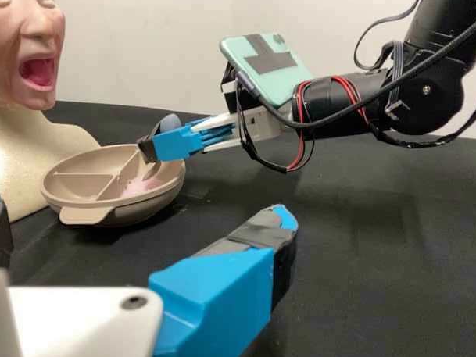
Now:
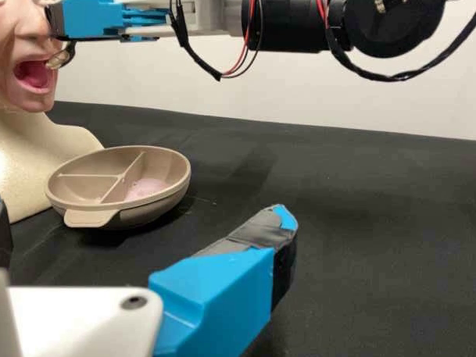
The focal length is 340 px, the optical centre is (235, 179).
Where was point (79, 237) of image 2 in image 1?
[75, 233]
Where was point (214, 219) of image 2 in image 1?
[208, 216]
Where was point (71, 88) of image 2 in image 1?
[66, 87]
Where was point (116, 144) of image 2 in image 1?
[111, 142]
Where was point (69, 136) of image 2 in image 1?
[65, 135]
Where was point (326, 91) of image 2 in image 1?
hidden
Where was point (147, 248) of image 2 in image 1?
[142, 244]
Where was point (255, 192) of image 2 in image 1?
[249, 190]
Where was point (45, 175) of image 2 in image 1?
[41, 173]
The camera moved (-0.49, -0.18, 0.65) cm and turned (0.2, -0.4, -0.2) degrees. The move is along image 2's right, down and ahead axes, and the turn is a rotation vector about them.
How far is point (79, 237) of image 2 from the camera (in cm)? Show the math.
Match in image 1: (75, 233)
Lens distortion: small
Corrected for the turn = (75, 233) rotated by (-0.2, 0.4, 0.2) degrees = (78, 233)
Shift in y = 233 - 237 = -4 px, too small to triangulate
Depth ~ 39.2 cm
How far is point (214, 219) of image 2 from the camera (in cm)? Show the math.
Match in image 1: (208, 216)
Lens distortion: small
Corrected for the turn = (208, 216) rotated by (-0.2, 0.4, 0.2) degrees = (210, 217)
Shift in x = 210 - 214 = -4 px, too small to triangulate
Depth ~ 41.7 cm
